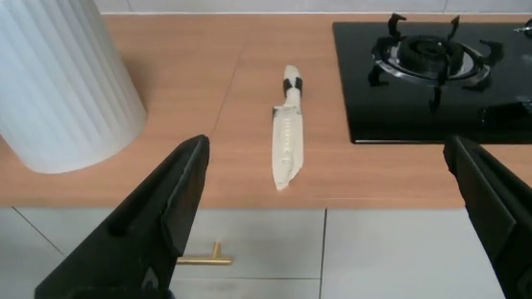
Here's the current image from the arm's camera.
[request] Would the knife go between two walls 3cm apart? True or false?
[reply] false
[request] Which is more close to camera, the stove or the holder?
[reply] the holder
